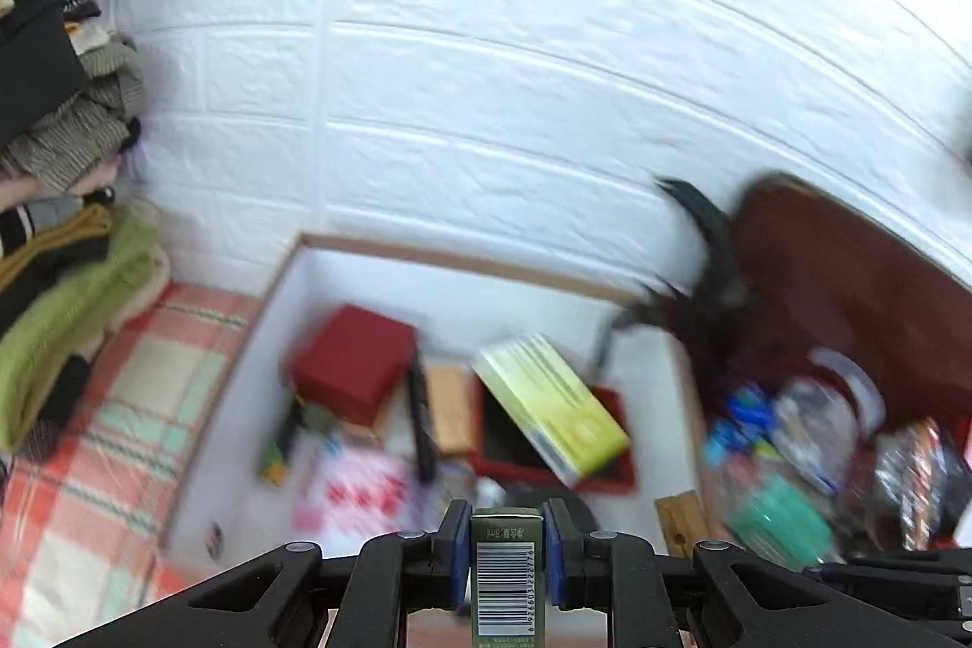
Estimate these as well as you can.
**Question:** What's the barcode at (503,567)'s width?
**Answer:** 0.6 inches

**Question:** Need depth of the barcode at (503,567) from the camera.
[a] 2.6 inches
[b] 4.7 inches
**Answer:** [b]

